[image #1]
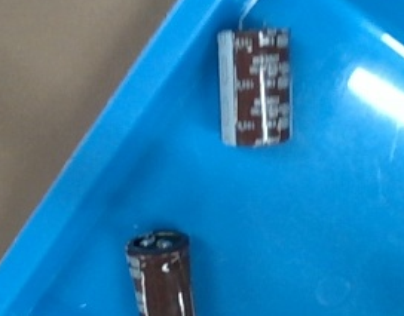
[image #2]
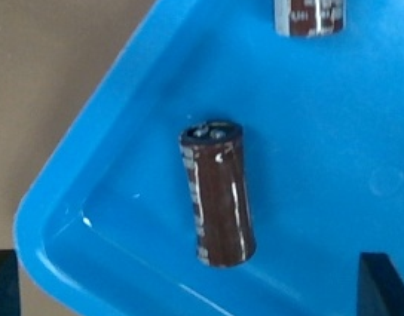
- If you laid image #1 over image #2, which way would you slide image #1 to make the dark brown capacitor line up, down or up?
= up
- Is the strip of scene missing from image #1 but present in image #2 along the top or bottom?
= bottom
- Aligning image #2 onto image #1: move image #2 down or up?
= down
